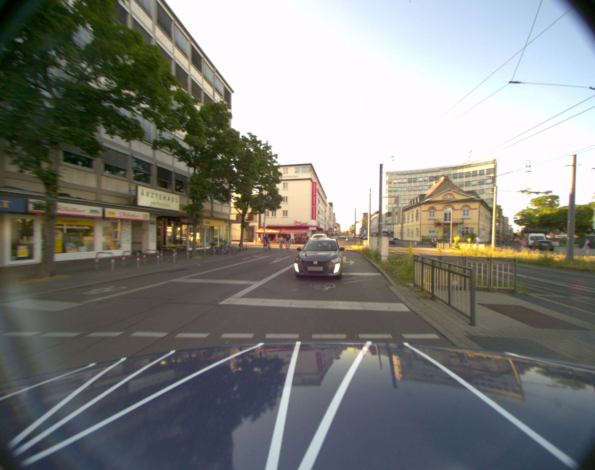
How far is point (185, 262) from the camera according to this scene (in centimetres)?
1297

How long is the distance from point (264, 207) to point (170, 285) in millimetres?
13042

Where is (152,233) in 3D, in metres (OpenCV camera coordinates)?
(-10.95, -0.30, 15.61)

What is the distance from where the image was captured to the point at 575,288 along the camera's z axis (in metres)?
7.11

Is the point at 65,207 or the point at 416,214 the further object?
the point at 416,214

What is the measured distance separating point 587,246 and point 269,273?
127 ft

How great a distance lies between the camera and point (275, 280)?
316 inches

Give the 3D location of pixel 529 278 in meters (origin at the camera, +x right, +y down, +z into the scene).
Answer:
(9.43, 1.70, 8.55)

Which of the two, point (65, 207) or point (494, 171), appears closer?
point (65, 207)

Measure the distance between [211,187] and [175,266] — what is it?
7.13 meters

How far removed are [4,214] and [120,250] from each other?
586cm

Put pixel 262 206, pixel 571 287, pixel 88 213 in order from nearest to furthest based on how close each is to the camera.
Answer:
pixel 571 287 < pixel 88 213 < pixel 262 206

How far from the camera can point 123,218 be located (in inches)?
477

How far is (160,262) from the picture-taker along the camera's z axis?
40.4ft

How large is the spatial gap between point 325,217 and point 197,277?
2756 inches

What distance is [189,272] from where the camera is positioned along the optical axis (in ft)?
34.1

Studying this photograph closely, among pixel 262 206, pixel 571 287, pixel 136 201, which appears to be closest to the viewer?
pixel 571 287

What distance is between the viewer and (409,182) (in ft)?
262

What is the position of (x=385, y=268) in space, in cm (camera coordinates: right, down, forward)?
(430, 156, 1040)

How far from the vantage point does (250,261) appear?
14.5 metres

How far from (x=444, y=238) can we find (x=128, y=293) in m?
44.5

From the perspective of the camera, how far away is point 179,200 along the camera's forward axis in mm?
18175

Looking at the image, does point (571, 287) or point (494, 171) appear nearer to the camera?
point (571, 287)
